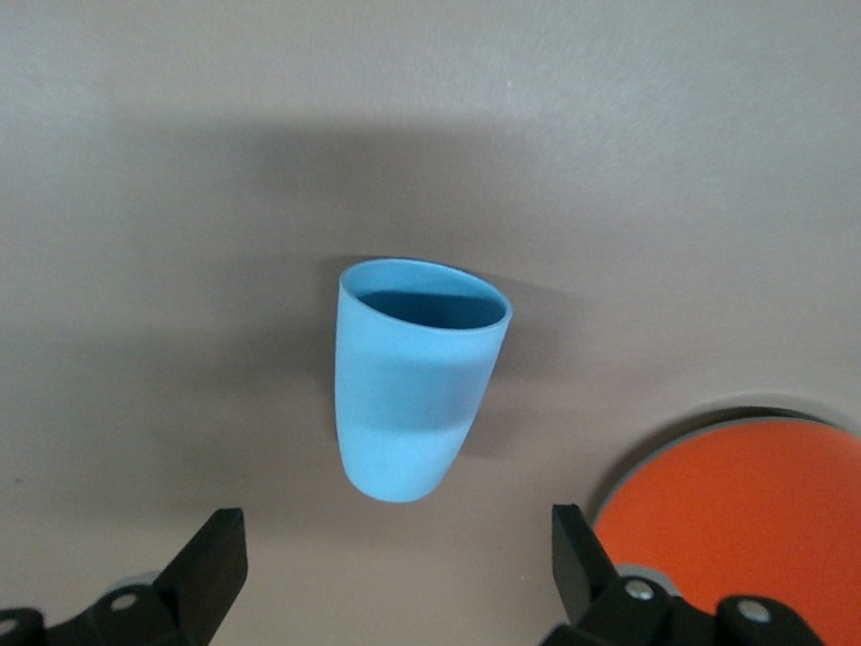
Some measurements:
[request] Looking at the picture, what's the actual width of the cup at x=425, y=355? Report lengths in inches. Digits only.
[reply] 2.8
